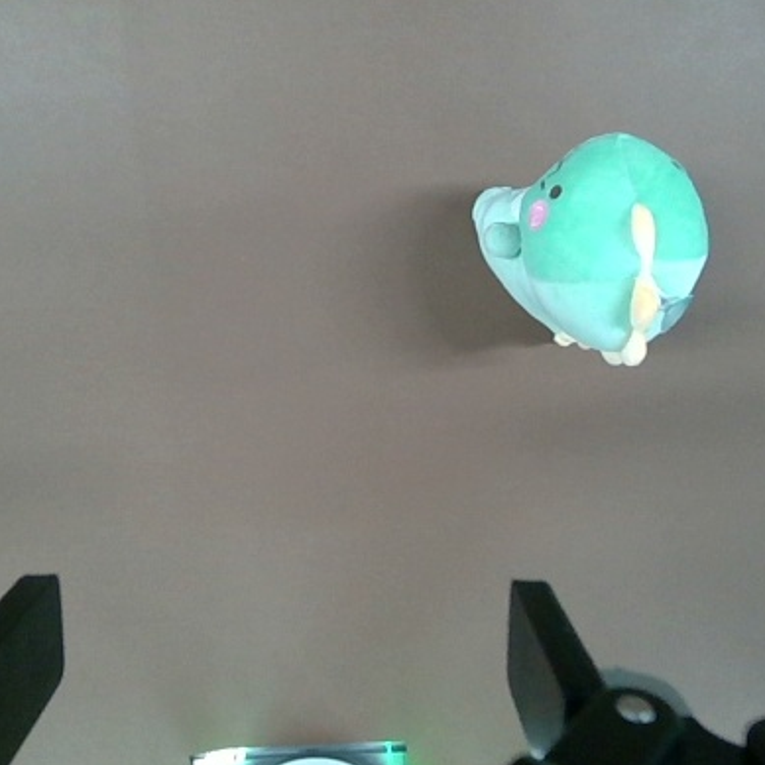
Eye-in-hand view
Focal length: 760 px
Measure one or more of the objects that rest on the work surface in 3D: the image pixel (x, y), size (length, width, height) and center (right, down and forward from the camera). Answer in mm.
- teal plush toy: [608, 250], [114, 101, 185], [123, -96, 494] mm

